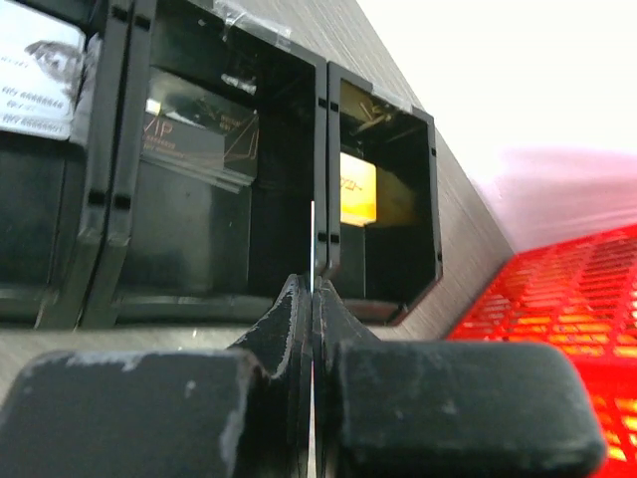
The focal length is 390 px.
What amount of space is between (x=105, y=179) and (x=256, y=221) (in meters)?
0.131

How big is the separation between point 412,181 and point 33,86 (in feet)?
0.882

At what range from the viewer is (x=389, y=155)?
0.361 meters

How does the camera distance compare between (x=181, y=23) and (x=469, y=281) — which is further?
(x=469, y=281)

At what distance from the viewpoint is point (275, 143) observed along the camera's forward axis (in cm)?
28.7

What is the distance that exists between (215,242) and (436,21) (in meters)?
0.350

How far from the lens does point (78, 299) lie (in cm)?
17.8

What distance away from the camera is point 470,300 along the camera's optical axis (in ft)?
1.555

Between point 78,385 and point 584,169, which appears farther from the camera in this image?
point 584,169

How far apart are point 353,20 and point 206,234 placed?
0.299 m

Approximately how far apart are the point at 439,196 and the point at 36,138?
15.54 inches

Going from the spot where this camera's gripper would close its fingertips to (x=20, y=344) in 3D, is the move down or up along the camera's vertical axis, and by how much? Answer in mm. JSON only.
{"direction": "down", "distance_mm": 34}

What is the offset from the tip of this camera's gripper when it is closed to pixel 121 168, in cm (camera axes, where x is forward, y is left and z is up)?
(2.0, 8.3, 5.0)

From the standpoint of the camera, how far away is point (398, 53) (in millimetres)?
459

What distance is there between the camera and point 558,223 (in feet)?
1.754

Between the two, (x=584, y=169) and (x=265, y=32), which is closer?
(x=265, y=32)

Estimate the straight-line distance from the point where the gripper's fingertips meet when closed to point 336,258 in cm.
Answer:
9.1

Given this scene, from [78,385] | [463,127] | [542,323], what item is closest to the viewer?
[78,385]

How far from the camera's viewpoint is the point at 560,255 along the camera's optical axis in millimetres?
476

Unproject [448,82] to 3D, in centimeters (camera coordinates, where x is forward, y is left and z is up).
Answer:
(46.8, -15.5, 19.1)

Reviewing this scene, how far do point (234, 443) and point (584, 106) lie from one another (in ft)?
1.673

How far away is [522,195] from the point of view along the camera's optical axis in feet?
1.745

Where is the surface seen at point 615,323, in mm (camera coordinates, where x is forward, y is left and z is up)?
(304, -233, -65)

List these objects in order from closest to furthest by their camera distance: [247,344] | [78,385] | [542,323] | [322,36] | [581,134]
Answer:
[78,385] → [247,344] → [542,323] → [322,36] → [581,134]

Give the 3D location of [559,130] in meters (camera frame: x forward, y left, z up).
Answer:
(0.448, -0.278, 0.127)

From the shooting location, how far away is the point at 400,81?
0.455m

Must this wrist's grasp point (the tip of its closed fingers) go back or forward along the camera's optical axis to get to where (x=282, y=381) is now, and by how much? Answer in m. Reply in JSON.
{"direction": "back", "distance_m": 0.101}
